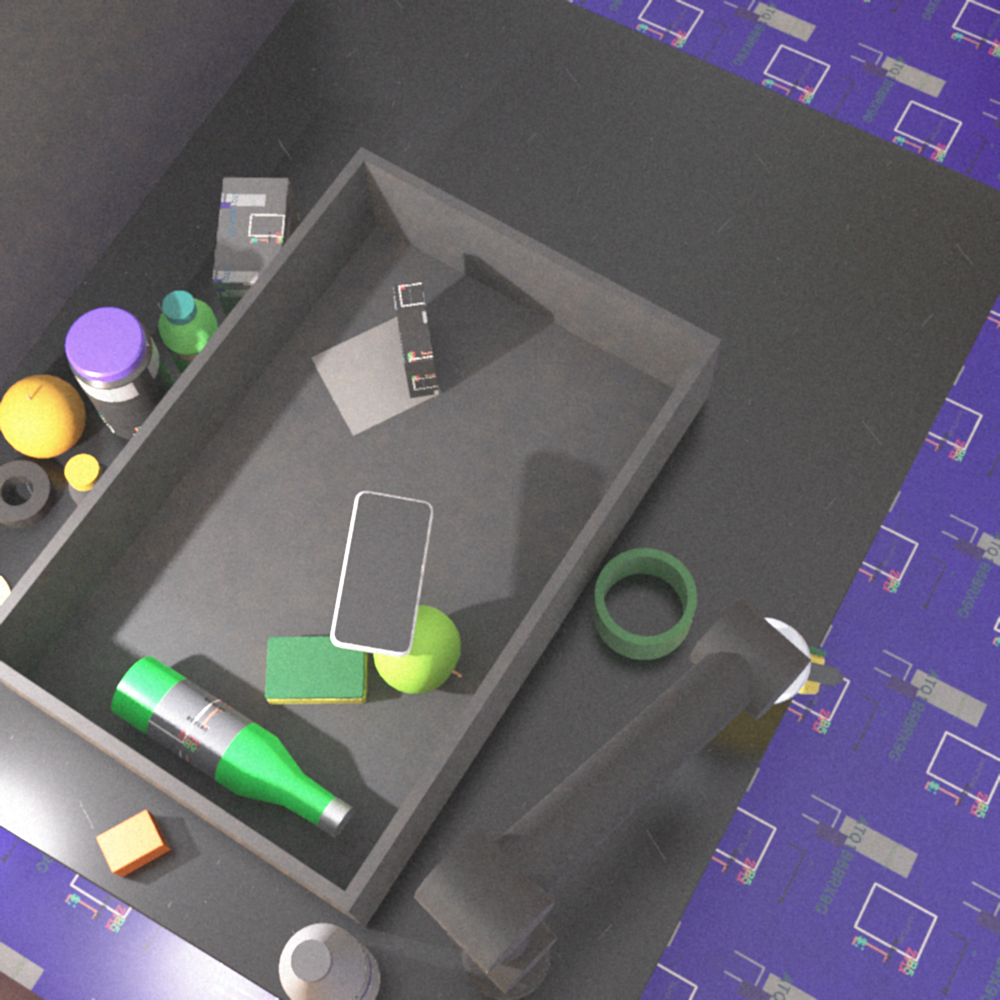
Input: If I'm looking through this camera, how far away is the phone @ column 382, row 574? [m]
Output: 1.32 metres
Input: If I'm looking through this camera, how far away is the bottle @ column 185, row 327? [m]
Output: 1.41 metres
Input: If I'm looking through this camera, how far away is the spot at pixel column 373, row 466? [m]
Output: 1.46 metres
Input: If I'm looking through this camera, how far away is the spot at pixel column 659, row 242? [m]
Output: 1.55 metres
Input: If I'm looking through this camera, how far away is the box @ column 415, row 340? [m]
Output: 1.42 metres
Input: If I'm looking through this camera, how far away is the spot at pixel column 941, row 745? [m]
Output: 2.13 metres
Input: From this vantage point, how far off is the spot at pixel column 927, row 606? [m]
Output: 2.21 metres
